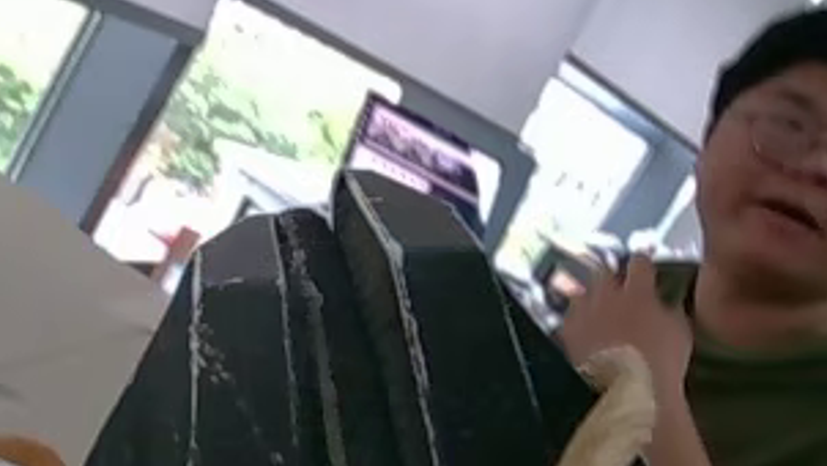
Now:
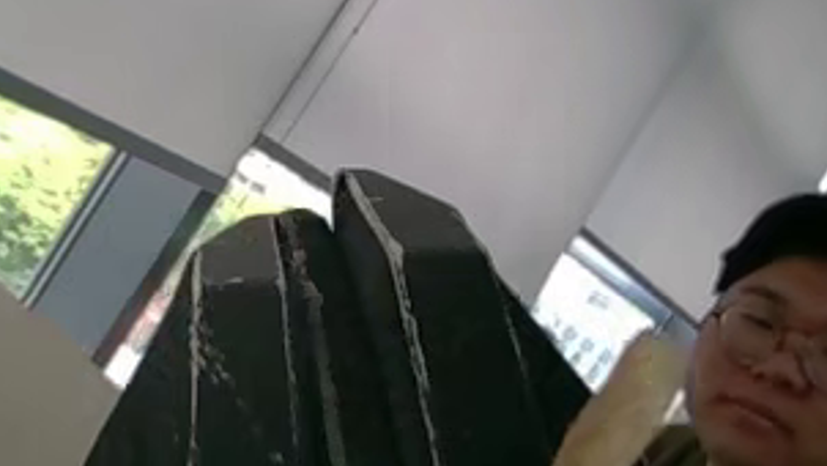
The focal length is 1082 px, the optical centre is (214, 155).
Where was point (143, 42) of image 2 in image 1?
out of view
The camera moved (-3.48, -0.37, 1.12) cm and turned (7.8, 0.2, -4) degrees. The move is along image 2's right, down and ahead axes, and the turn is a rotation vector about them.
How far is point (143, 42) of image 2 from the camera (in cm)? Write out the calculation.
In image 1: out of view, so can't triangulate
Depth by eye ≈ 118.6 cm
